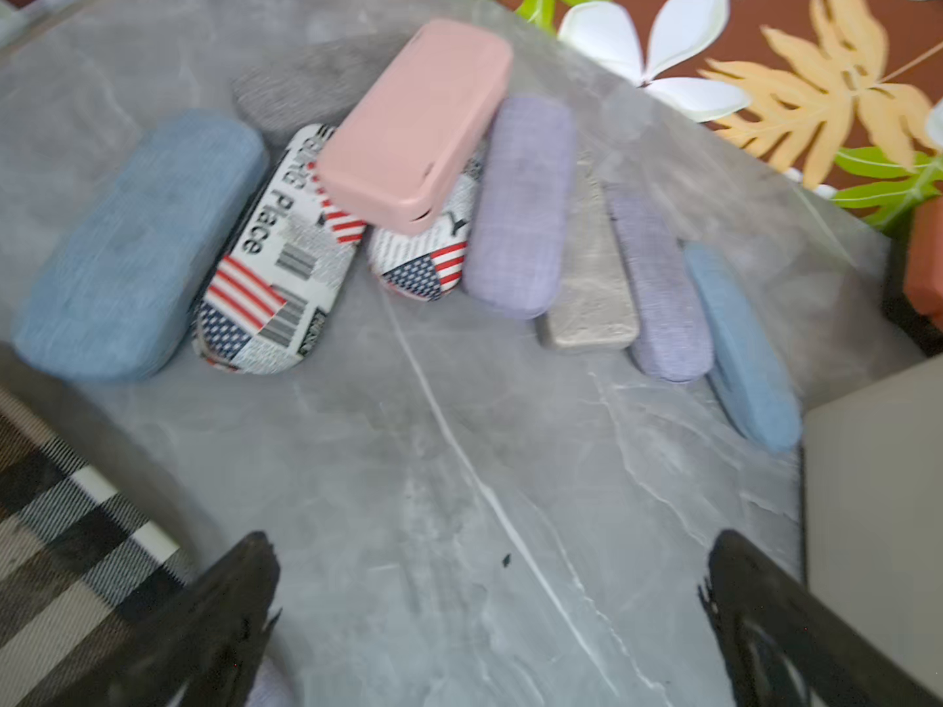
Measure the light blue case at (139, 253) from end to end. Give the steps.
Physical size: about 15.3 cm
Edges: (71, 379), (216, 112)
Apparent size = sqrt((216 - 71)^2 + (379 - 112)^2) = 304 px
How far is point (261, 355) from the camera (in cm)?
22.3
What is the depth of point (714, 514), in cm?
29.9
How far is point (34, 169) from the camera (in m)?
0.25
